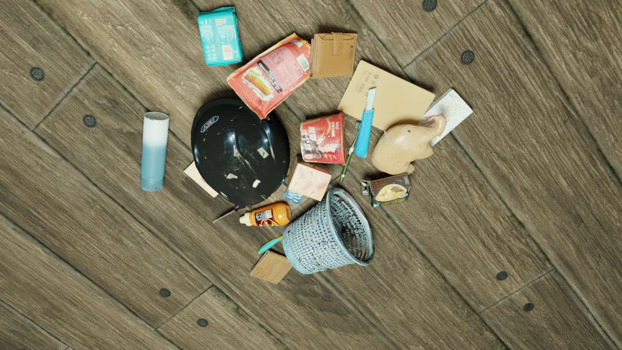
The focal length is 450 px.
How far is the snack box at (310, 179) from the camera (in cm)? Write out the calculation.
Edges: (313, 163), (297, 204)
Actual size across the view ≈ 11.8 cm
Apparent size = √((313 - 297)² + (204 - 163)²) = 44 px
Distance = focal length × actual size / apparent size = 450 × 11.8 / 44 = 120.7 cm
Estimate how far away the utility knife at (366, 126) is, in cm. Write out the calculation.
Edges: (372, 87), (360, 157)
Actual size across the view ≈ 18.6 cm
Apparent size = √((372 - 360)² + (157 - 87)²) = 71 px
Distance = focal length × actual size / apparent size = 450 × 18.6 / 71 = 117.9 cm
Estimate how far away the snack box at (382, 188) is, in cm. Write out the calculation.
Edges: (361, 194), (410, 186)
Actual size across the view ≈ 13.5 cm
Apparent size = √((410 - 361)² + (194 - 186)²) = 50 px
Distance = focal length × actual size / apparent size = 450 × 13.5 / 50 = 121.5 cm
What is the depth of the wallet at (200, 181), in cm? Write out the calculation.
Edges: (187, 166), (217, 195)
Actual size across the view ≈ 11.7 cm
Apparent size = √((217 - 187)² + (195 - 166)²) = 42 px
Distance = focal length × actual size / apparent size = 450 × 11.7 / 42 = 125.4 cm
